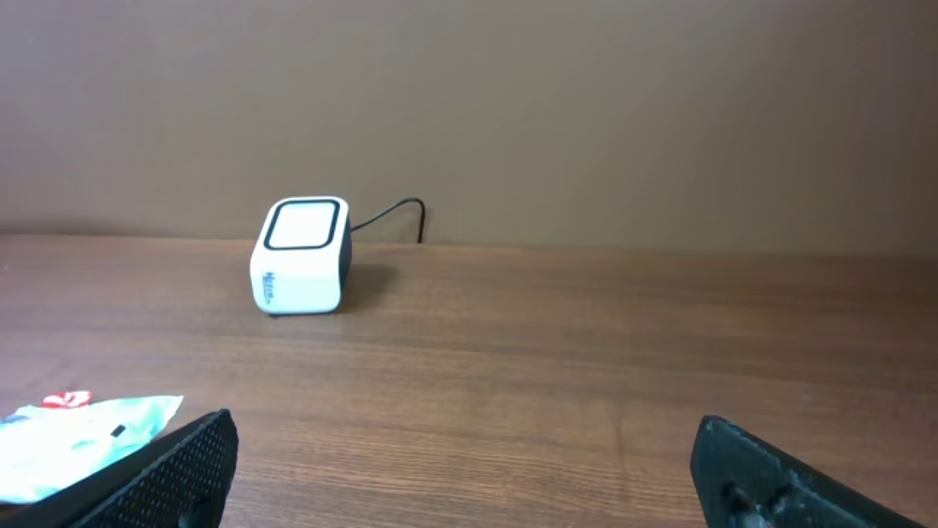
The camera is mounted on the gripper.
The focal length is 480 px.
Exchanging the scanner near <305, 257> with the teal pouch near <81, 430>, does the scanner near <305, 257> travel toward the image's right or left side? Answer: left
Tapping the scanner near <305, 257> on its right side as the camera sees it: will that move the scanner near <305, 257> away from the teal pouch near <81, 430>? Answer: no
